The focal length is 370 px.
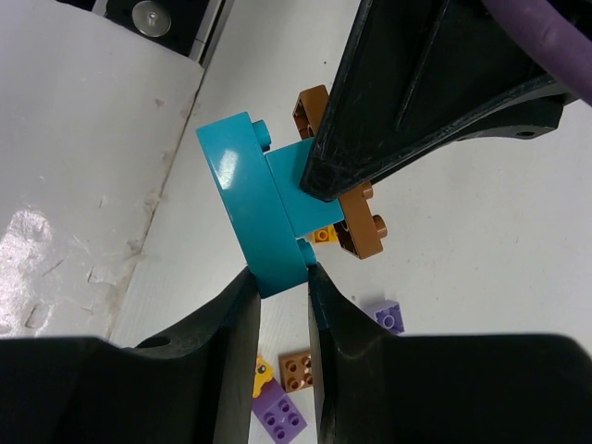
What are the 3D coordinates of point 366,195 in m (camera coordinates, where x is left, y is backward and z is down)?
(-0.025, -0.134, -0.011)

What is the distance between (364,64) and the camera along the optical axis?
11.4cm

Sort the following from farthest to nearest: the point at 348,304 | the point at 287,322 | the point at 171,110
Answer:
1. the point at 287,322
2. the point at 171,110
3. the point at 348,304

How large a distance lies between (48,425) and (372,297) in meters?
0.370

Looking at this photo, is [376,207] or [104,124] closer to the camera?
[104,124]

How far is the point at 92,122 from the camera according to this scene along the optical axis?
28.8 cm

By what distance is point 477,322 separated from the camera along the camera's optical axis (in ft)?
1.436

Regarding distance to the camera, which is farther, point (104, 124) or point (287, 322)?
point (287, 322)

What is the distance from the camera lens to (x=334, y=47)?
377 millimetres

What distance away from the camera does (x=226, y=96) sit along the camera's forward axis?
13.06 inches

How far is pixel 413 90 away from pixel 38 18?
1.010ft

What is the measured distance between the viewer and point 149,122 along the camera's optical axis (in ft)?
0.998

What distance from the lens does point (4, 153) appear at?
0.265 meters

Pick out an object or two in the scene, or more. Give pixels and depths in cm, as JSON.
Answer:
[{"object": "purple brick", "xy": [279, 414], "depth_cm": 31.7}, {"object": "teal brick", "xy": [254, 204], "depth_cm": 12.7}, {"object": "brown brick", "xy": [361, 217], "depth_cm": 13.3}]

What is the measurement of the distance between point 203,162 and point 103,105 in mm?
90

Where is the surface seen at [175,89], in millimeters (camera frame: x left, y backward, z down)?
(106, -313, -117)

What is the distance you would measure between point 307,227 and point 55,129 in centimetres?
25.1

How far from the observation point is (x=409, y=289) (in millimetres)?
400
